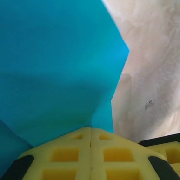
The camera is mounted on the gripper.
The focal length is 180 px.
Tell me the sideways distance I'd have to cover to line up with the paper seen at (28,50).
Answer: Left by 0.021 m
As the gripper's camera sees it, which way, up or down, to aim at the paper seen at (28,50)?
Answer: Up
